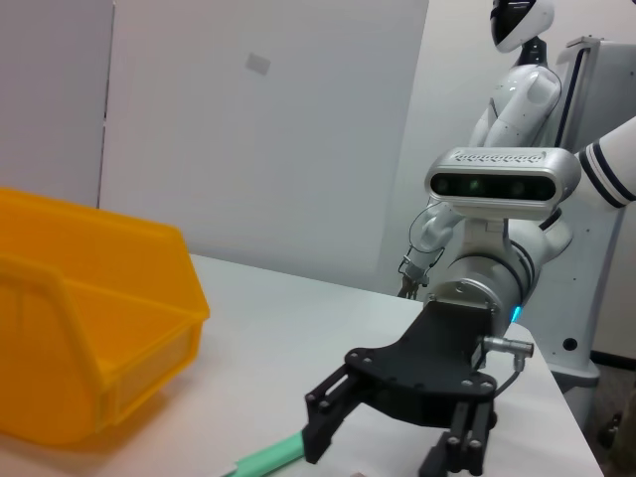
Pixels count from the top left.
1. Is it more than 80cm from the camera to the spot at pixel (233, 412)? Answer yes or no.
No
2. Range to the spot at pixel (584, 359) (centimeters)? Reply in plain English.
Looking through the camera, the spot at pixel (584, 359) is about 209.5cm away.
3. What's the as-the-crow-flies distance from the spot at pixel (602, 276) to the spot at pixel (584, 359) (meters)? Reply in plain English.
Measured in 3D, the distance from the spot at pixel (602, 276) to the spot at pixel (584, 359) is 0.298m.
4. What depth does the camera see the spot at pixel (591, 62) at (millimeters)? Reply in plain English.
The spot at pixel (591, 62) lies at roughly 1891mm from the camera.
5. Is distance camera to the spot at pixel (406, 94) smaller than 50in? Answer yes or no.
Yes
